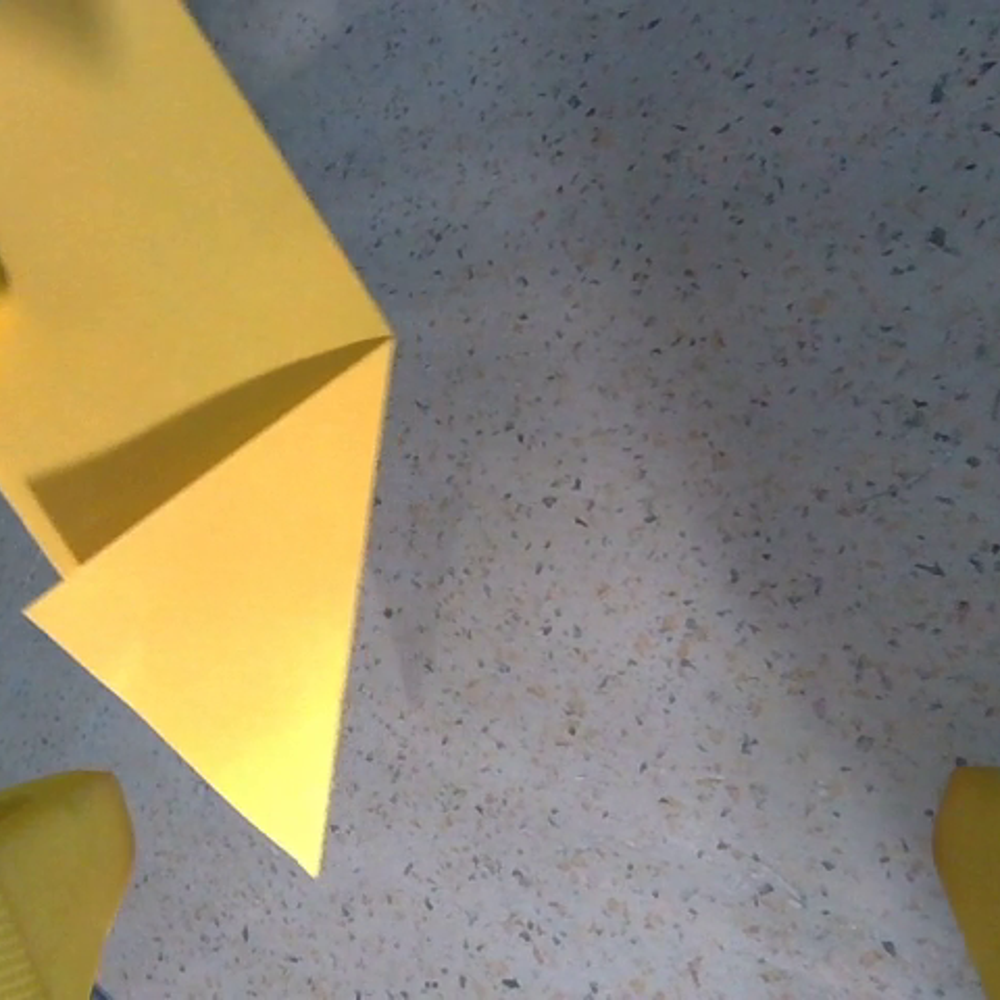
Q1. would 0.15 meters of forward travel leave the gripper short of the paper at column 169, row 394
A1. no

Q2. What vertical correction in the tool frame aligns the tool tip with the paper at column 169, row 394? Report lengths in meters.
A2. up: 0.019

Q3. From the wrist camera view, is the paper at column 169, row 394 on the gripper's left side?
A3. yes

